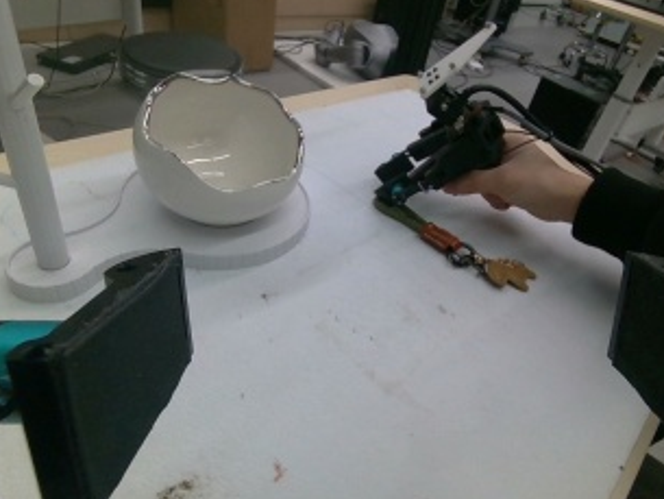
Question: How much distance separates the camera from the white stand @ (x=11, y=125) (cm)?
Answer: 27.2 cm

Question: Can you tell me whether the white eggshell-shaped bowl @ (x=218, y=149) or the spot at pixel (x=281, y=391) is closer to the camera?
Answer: the spot at pixel (x=281, y=391)

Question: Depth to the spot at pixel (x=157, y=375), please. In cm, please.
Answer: 7.6 cm

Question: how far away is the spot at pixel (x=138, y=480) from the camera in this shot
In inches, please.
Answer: 10.1 in

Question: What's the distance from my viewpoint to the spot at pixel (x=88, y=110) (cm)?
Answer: 187.5 cm

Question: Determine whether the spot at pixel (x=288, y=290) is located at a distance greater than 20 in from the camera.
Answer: no

